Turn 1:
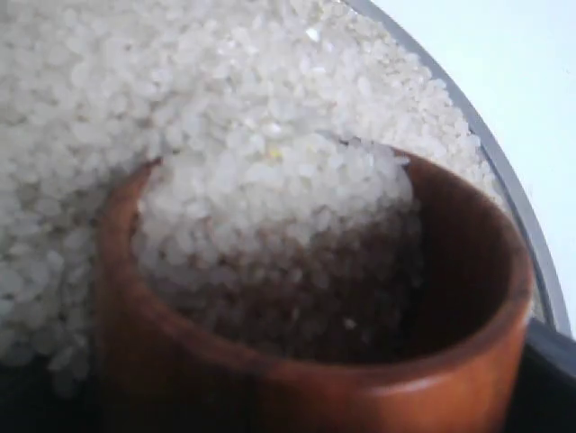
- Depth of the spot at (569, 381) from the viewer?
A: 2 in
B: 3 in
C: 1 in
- B
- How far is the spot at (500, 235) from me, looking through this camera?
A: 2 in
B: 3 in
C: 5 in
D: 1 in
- B
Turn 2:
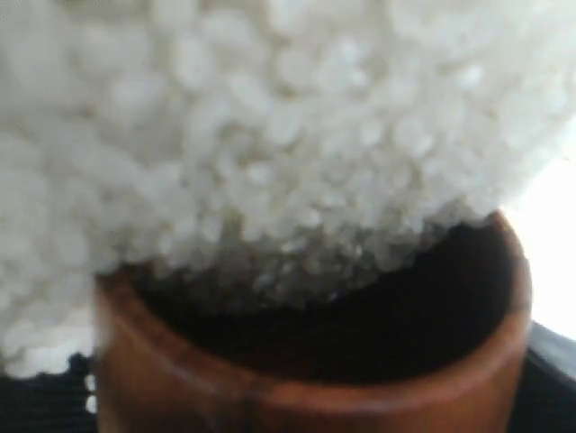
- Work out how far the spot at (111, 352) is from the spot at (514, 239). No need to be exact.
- 3 in.
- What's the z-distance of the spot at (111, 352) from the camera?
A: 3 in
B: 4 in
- A
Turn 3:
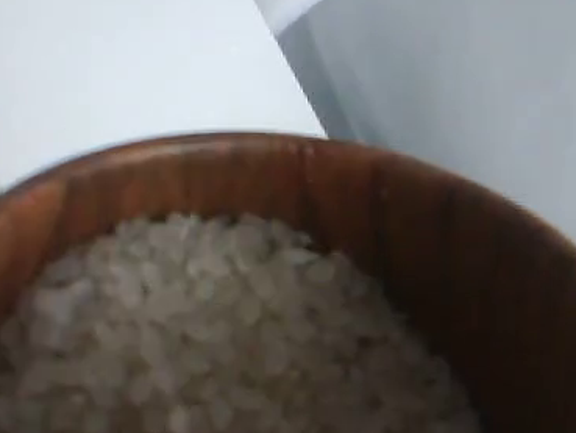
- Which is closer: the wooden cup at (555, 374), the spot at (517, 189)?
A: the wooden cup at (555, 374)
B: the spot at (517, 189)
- A
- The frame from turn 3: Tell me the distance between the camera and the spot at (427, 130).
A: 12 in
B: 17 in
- B
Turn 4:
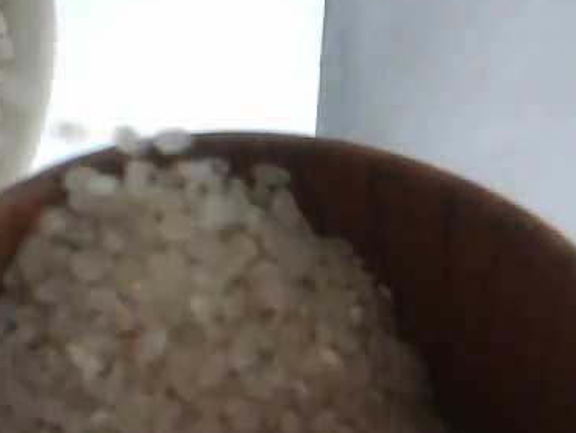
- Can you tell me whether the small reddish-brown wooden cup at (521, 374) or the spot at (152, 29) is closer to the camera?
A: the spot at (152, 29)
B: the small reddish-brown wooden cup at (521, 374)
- B
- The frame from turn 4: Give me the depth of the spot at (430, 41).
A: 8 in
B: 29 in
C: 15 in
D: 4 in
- C
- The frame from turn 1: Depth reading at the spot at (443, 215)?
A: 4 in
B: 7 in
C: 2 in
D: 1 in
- A
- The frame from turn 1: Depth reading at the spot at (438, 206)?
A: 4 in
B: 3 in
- A
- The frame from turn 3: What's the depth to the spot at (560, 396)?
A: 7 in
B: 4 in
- B
